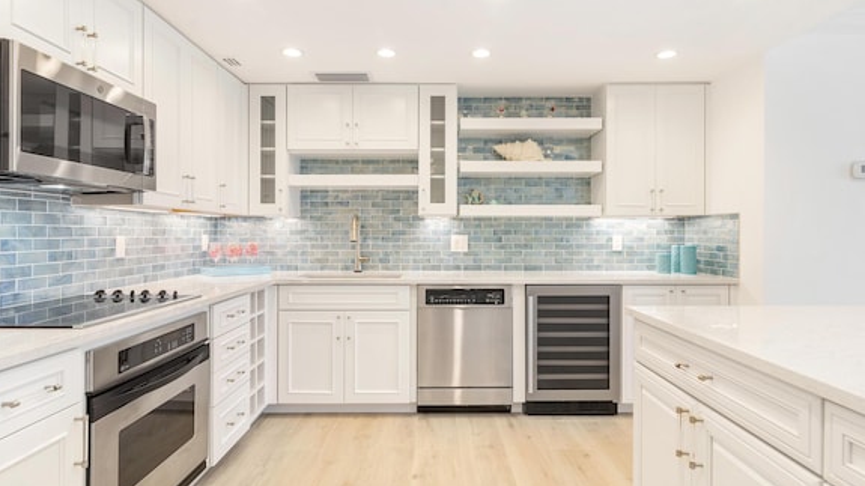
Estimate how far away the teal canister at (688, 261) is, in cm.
388.3
